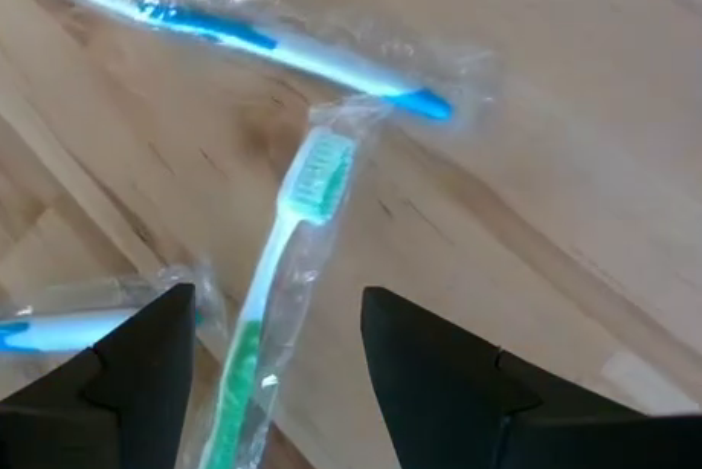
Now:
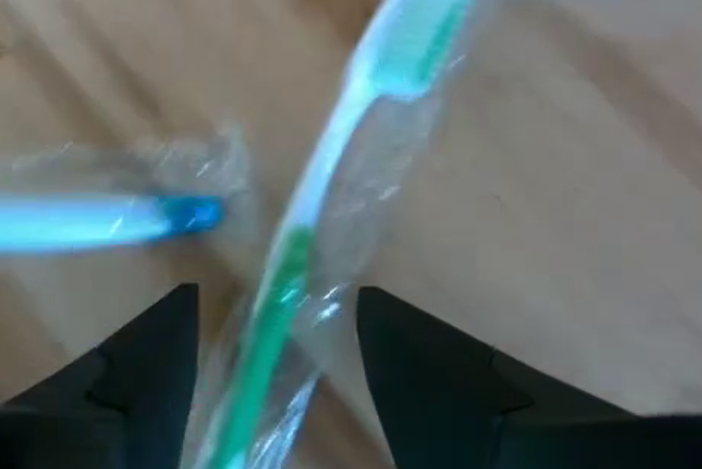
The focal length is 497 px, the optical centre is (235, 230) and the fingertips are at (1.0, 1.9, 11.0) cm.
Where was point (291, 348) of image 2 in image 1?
[252, 404]
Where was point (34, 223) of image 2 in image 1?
[78, 334]
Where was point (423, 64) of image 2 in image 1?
[327, 199]
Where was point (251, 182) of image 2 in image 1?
[216, 290]
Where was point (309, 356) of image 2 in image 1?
[263, 410]
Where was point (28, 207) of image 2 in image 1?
[72, 323]
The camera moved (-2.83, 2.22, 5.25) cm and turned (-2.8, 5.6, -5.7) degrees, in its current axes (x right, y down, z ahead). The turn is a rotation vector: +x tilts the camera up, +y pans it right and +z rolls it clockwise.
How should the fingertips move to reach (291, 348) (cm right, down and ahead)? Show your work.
Same point in image 1: (252, 404)
Lens distortion: small
With the camera's turn undone = (252, 404) rotated by (2.8, -5.6, 5.7) degrees = (188, 376)
Parallax in x = 188 - 291 = -103 px
Pixels from centre = 188 - 235 = -47 px
Depth = (focal length * move right - pixels from centre * move ahead) / parallax = (497 * (-2.83) - (-47) * 5.25) / (-103) = (-1406.51 - (-246.75)) / (-103) = -1159.76 / (-103) = 11.3 cm
Right of the camera = (x - centre x) * depth / focal length = (291 - 235) * 11.3 / 497 = 1.3 cm
Down from the camera = (y - centre y) * depth / focal length = (348 - 230) * 11.3 / 497 = 2.7 cm
From the fingertips = (right, down, depth) - fingertips = (1.3, 2.7, 11.3) - (1.0, 1.9, 11.0) = (0.3, 0.8, 0.3) cm
If I closed now, would that point be between the fingertips? yes
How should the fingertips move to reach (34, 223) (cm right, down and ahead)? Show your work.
Same point in image 1: (78, 334)
Lens distortion: small
With the camera's turn undone = (78, 334) rotated by (2.8, -5.6, 5.7) degrees = (16, 293)
Parallax in y = 293 - 223 = 70 px
Pixels from centre = 293 - 230 = 63 px
Depth = (focal length * move down - pixels from centre * move ahead) / parallax = (497 * 2.22 - 63 * 5.25) / 70 = (1103.34 - 330.75) / 70 = 772.59 / 70 = 11.0 cm
Right of the camera = (x - centre x) * depth / focal length = (34 - 235) * 11.0 / 497 = -4.4 cm
Down from the camera = (y - centre y) * depth / focal length = (223 - 230) * 11.0 / 497 = -0.2 cm
From the fingertips = (right, down, depth) - fingertips = (-4.4, -0.2, 11.0) - (1.0, 1.9, 11.0) = (-5.4, -2.1, 0.0) cm
If I closed now, would that point be between the fingertips? no
